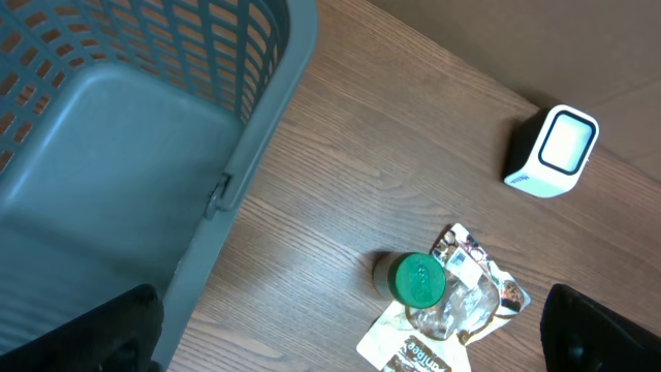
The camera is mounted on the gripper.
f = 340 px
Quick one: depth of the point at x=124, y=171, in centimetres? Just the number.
42.0
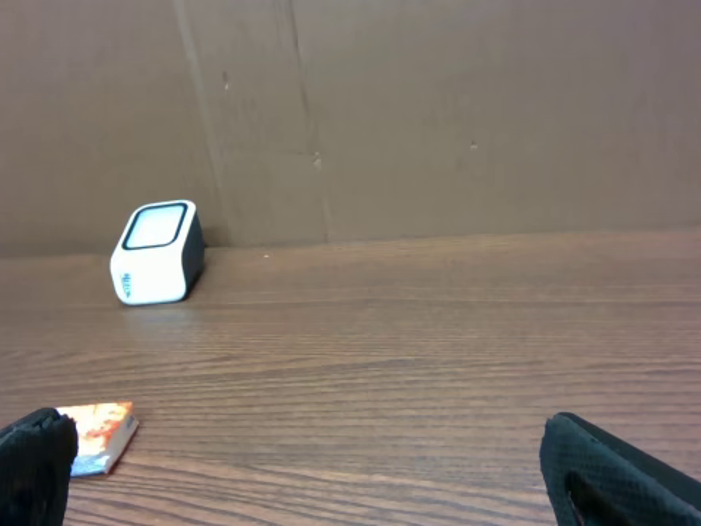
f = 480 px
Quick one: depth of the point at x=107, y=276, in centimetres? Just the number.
64.5
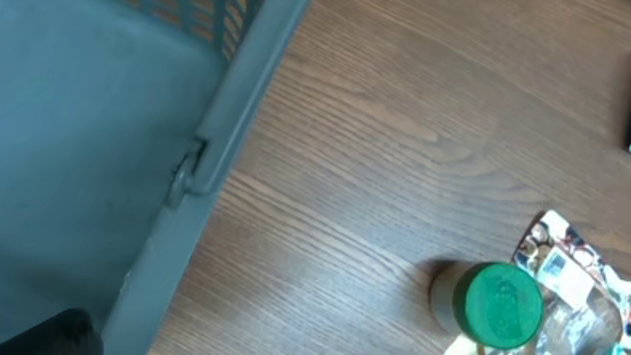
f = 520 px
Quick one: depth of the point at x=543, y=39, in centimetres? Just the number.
52.5
